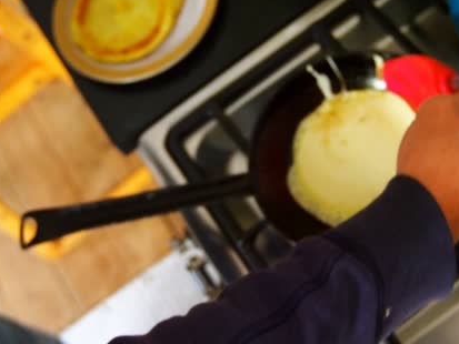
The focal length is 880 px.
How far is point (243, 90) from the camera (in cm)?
89.4
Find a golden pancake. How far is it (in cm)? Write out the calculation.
Position in the image: (347, 152)
Opposite edges: (307, 210), (389, 92)
Apparent span = √((389 − 307)² + (210 − 92)²) = 144 px
Physical span ≈ 13.5 cm
Depth = focal length × physical span / apparent span = 880 × 13.5 / 144 = 82.5 cm
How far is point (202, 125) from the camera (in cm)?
89.8
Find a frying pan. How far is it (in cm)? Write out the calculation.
Position in the image: (250, 182)
Opposite edges: (23, 245), (390, 56)
Apparent span = √((390 − 23)² + (245 − 56)²) = 413 px
Physical span ≈ 38.9 cm
Depth = focal length × physical span / apparent span = 880 × 38.9 / 413 = 82.9 cm
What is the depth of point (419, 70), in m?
0.768
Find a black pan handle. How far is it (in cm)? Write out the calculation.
Position in the image: (122, 208)
Opposite edges: (20, 230), (249, 181)
Apparent span = √((249 − 20)² + (230 − 181)²) = 234 px
Physical span ≈ 19.3 cm
Depth = focal length × physical span / apparent span = 880 × 19.3 / 234 = 72.6 cm
